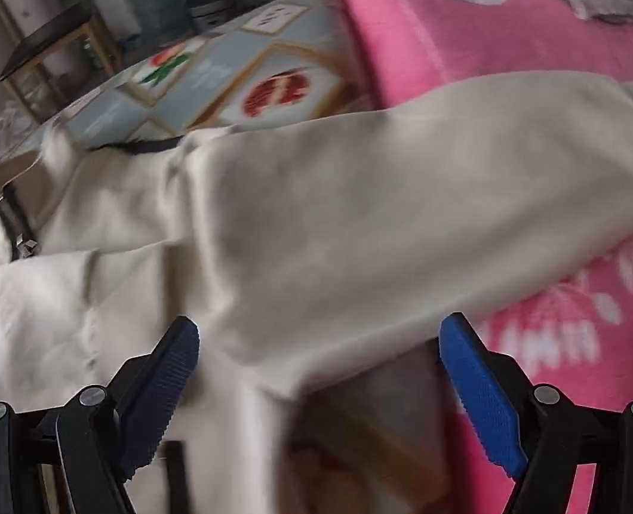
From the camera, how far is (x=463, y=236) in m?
0.18

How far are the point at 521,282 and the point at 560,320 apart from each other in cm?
3.2

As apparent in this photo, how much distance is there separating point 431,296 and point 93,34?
1251 mm

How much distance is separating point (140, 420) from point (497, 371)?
8.5 cm

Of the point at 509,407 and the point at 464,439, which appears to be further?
the point at 464,439

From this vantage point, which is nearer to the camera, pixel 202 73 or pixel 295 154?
pixel 295 154

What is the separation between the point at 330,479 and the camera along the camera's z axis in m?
0.16

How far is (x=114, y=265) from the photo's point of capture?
0.23 m

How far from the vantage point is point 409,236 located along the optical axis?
19.6cm

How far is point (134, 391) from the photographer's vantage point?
7.4cm

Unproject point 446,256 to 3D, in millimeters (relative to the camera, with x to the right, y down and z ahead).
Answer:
(67, 0, 183)

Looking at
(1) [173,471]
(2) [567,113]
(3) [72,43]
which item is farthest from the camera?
(3) [72,43]

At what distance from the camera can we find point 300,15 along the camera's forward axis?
1.091 ft

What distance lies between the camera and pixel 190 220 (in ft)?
0.78

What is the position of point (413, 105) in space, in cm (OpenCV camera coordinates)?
(6.9, -10.5, 23.6)

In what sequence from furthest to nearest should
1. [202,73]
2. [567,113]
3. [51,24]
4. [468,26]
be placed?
[51,24]
[202,73]
[468,26]
[567,113]

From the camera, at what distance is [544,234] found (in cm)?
17.3

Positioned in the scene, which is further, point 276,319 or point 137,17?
point 137,17

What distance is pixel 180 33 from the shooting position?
132.4cm

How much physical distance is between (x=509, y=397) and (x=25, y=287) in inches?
13.59

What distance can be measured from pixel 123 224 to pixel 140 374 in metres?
0.22

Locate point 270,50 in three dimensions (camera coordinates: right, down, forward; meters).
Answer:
(-0.045, -0.200, 0.314)

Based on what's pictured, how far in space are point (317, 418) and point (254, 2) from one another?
173.0 cm
